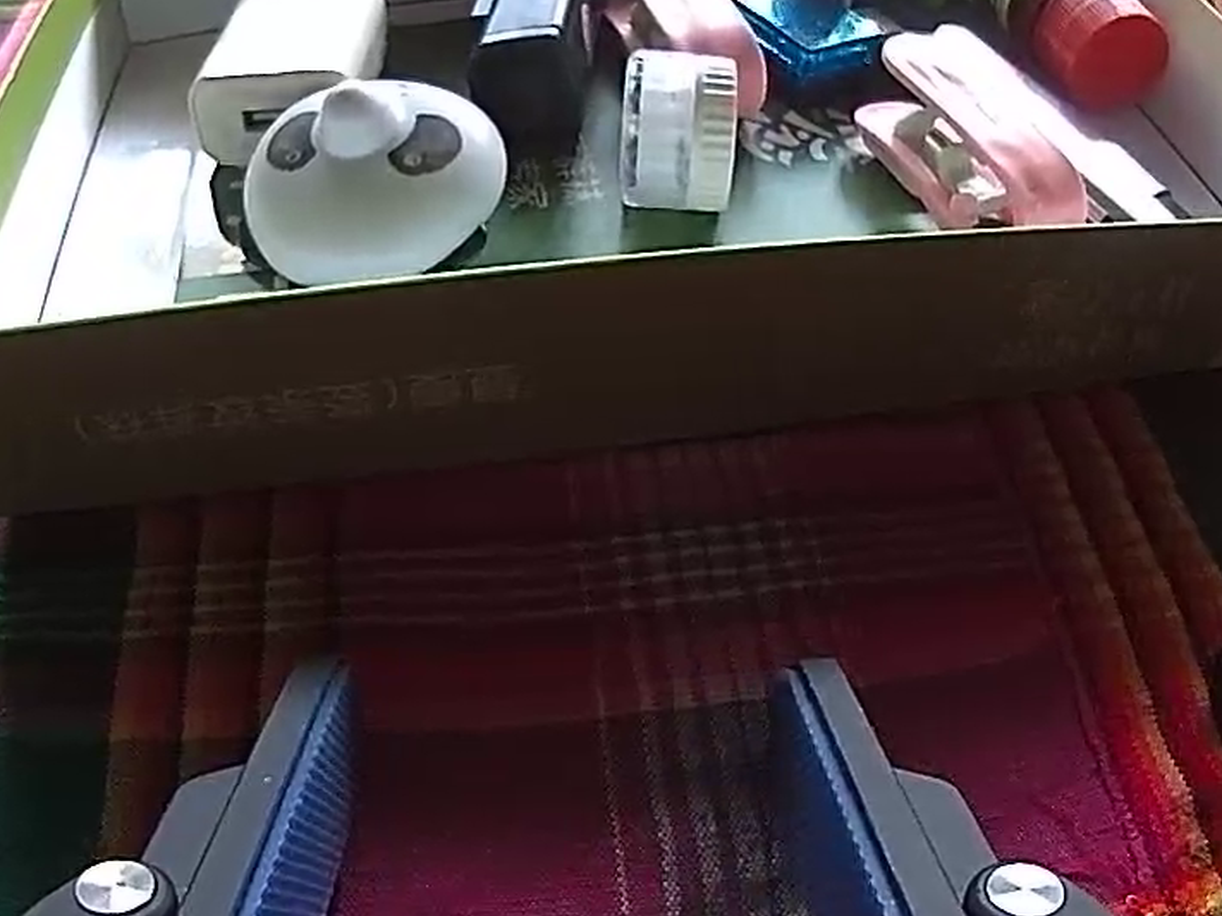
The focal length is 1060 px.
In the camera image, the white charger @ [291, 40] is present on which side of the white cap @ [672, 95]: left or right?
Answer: left
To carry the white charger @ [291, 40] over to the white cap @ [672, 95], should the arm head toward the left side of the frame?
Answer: no
